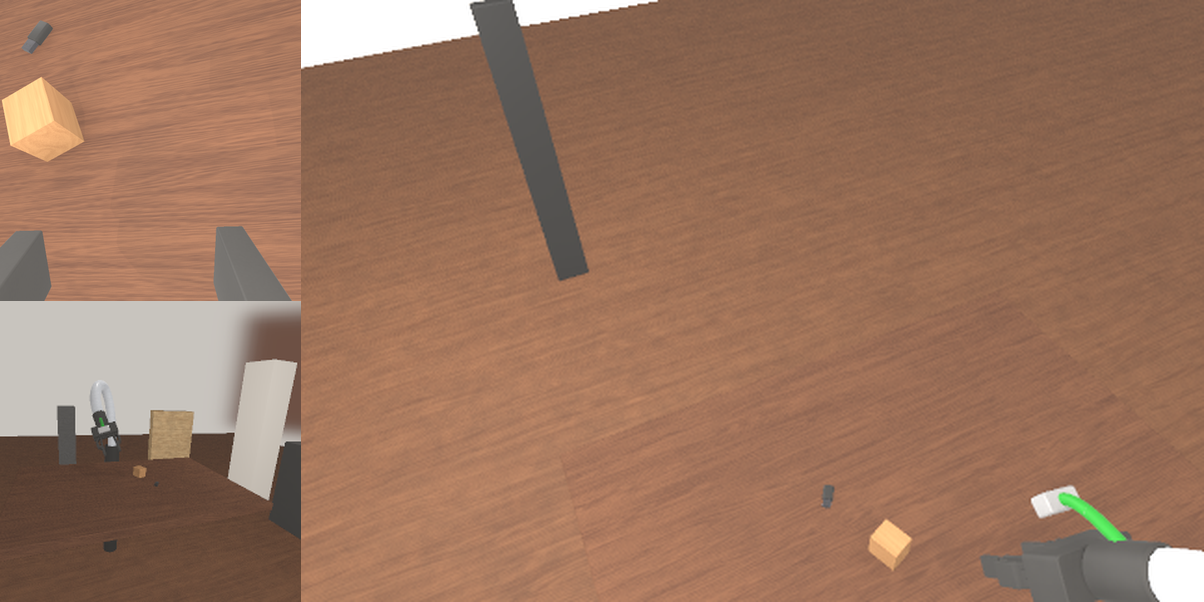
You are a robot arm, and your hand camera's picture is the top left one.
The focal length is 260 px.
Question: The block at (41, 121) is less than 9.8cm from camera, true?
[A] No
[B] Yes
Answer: A

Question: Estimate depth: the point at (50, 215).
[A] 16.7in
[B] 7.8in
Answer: B

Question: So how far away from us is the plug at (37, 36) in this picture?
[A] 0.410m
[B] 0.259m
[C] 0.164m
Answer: B

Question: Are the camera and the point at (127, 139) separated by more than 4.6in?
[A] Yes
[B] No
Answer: A

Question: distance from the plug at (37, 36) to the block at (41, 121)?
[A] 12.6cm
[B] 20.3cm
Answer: A

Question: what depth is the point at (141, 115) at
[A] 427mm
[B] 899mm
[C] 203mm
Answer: C

